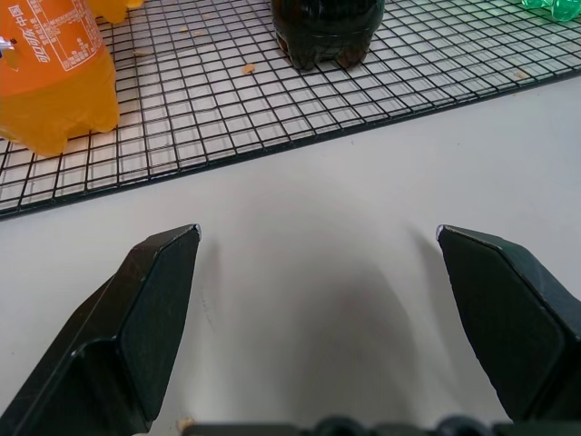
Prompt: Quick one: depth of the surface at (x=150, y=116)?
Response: Looks like 197 millimetres.

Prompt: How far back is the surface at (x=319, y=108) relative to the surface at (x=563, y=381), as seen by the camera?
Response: Around 133 millimetres deeper.

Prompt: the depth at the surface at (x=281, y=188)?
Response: It's roughly 157 millimetres from the lens.

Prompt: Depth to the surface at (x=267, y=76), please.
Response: Roughly 214 millimetres.

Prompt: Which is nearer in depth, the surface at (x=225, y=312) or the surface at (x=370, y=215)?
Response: It looks like the surface at (x=225, y=312) is nearer.

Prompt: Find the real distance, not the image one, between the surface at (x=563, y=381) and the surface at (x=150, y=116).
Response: The distance is about 203 millimetres.

